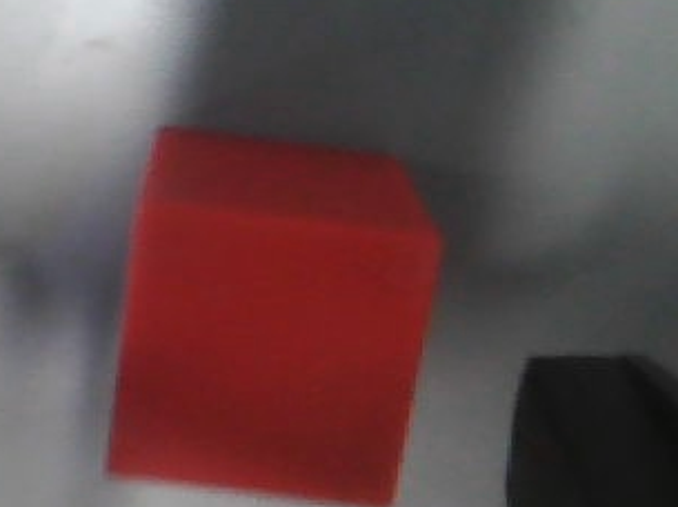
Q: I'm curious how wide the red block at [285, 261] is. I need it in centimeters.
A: 3.3 cm
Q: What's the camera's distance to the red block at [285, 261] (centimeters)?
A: 12.1 cm
